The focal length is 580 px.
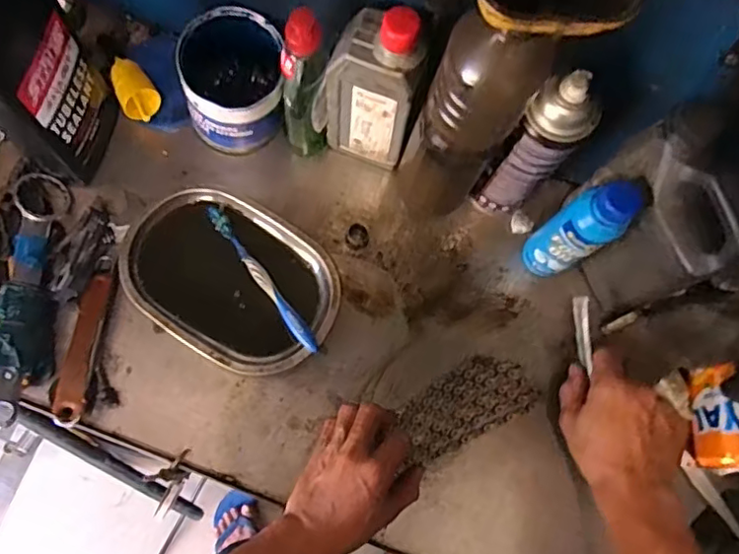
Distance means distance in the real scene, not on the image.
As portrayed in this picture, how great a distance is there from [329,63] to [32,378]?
1.325ft

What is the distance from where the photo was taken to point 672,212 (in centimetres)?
49.3

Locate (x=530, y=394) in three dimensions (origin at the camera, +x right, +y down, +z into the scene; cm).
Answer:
(16.0, 12.2, 59.0)

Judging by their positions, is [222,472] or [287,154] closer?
[222,472]

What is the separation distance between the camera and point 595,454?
1.599 feet

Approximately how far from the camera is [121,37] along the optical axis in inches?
25.75

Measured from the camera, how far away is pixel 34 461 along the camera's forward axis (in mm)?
1287

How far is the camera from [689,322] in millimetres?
561

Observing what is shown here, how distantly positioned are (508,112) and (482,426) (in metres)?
0.290

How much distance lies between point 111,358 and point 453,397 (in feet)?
1.122

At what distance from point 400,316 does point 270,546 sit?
0.862 ft

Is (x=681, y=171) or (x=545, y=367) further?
(x=545, y=367)

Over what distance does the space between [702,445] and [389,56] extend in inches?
17.84

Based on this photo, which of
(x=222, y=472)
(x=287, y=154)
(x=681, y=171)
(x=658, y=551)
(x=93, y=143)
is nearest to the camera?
(x=658, y=551)

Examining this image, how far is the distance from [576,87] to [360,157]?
23.0 cm

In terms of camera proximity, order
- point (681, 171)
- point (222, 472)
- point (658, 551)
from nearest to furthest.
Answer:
point (658, 551) < point (681, 171) < point (222, 472)

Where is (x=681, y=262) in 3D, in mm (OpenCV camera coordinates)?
(248, -8, 493)

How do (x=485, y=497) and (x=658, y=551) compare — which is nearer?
(x=658, y=551)

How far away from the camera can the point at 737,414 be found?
21.68 inches

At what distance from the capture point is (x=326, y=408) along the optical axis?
1.847ft

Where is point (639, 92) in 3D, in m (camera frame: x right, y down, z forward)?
(0.225, -0.151, 0.532)

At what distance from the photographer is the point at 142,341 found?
1.859ft

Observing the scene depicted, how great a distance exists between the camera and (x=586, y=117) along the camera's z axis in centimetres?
49.7
